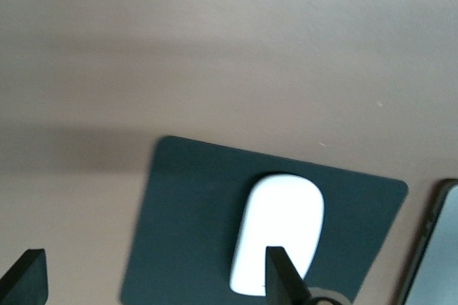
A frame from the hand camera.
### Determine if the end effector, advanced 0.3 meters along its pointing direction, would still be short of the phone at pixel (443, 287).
No.

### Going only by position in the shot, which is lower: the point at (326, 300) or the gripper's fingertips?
The point at (326, 300).

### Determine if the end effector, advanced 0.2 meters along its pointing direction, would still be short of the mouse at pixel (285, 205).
No.

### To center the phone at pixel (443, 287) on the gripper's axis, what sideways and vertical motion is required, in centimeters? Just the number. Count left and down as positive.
(-24.1, 10.3)

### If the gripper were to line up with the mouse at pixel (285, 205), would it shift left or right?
right

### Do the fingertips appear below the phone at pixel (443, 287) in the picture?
No.

